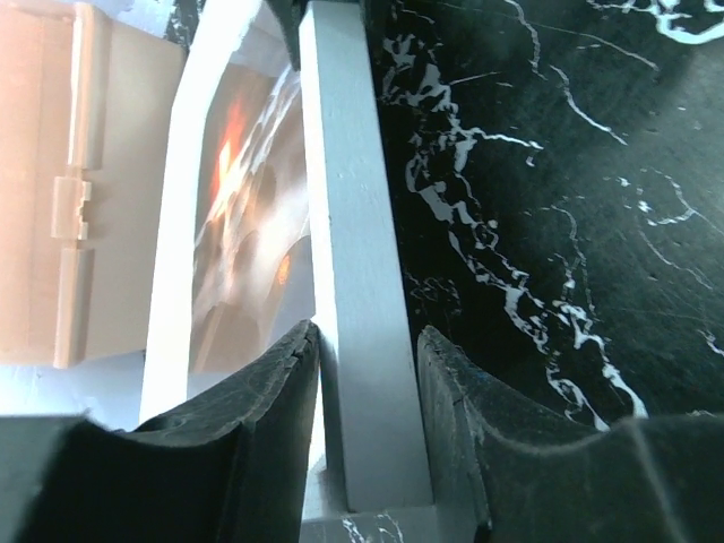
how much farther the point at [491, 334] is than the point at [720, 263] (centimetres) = 7.8
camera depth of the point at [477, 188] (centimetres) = 25.6
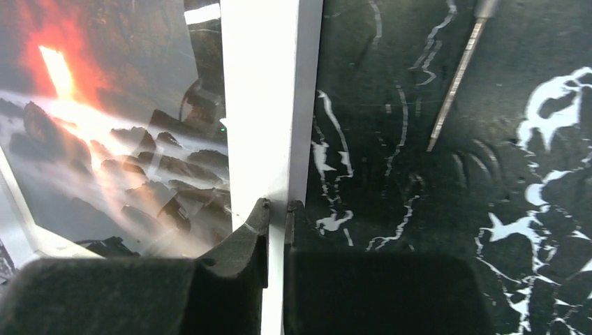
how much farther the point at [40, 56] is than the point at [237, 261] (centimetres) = 12.5
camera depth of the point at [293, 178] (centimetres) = 14.7
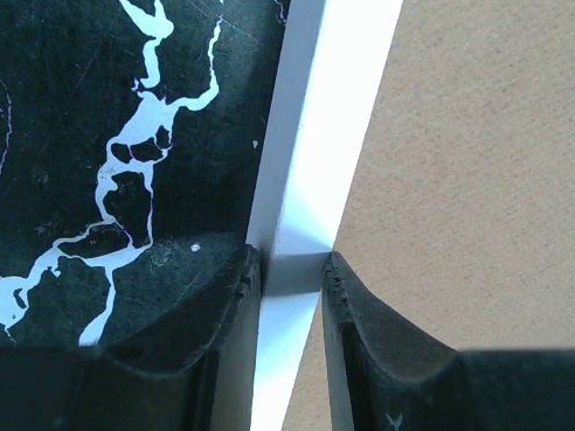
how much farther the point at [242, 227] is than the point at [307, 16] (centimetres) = 5.1
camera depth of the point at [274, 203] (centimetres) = 13.2
